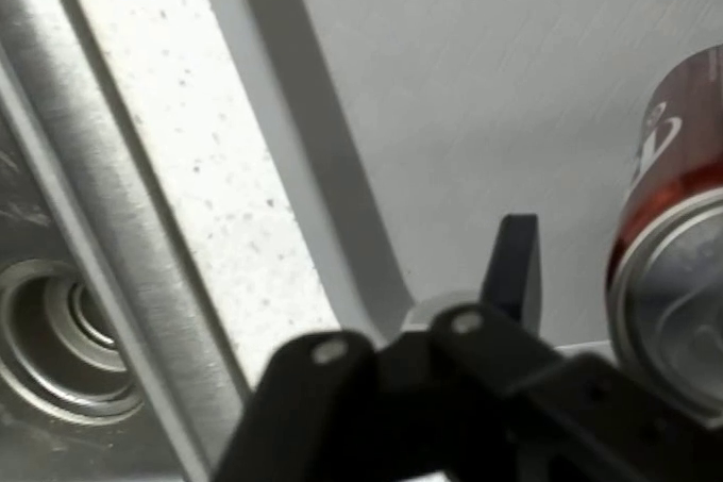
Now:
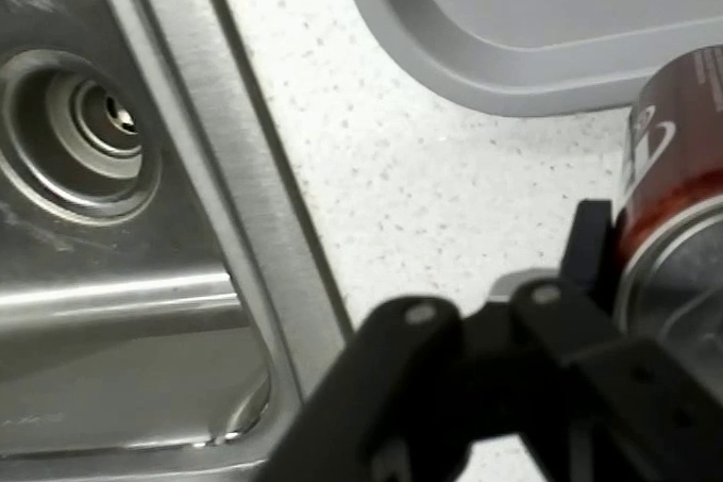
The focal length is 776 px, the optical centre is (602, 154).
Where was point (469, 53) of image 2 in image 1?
hidden
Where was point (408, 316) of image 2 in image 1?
on the gripper
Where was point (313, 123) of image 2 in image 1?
hidden
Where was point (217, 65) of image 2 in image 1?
[199, 358]
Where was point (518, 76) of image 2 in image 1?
hidden
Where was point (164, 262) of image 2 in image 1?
[158, 466]
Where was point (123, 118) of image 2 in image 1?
hidden
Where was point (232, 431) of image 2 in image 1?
out of view
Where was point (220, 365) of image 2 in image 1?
out of view
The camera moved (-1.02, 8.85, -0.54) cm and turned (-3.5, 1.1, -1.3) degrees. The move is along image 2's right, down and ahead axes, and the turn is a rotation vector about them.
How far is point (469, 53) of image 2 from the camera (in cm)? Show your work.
In image 1: hidden, so can't triangulate
Depth by eye: about 27.3 cm
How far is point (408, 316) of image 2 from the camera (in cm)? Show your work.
In image 1: it moves with the camera, so can't triangulate
Depth by eye: about 11.6 cm
